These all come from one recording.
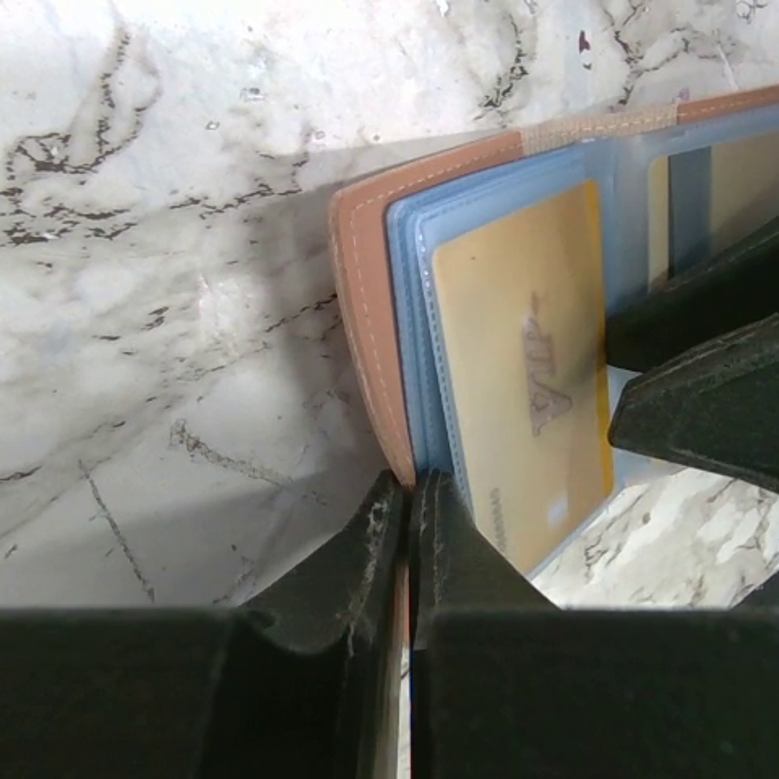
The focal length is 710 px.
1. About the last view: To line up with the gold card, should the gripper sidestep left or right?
right
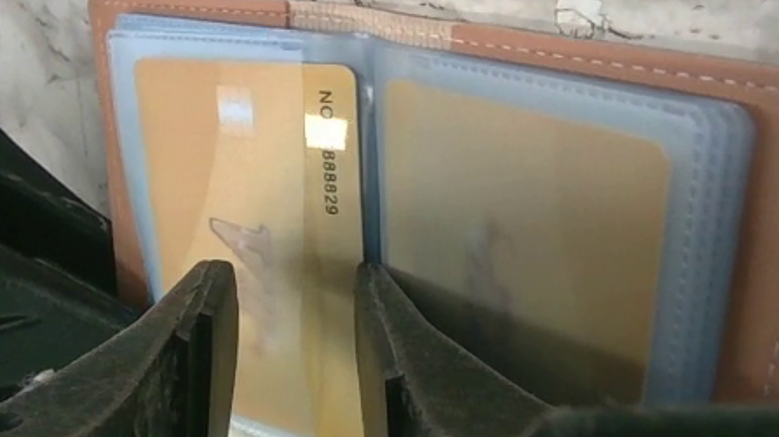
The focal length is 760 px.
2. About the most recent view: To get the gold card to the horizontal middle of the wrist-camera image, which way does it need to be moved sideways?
right
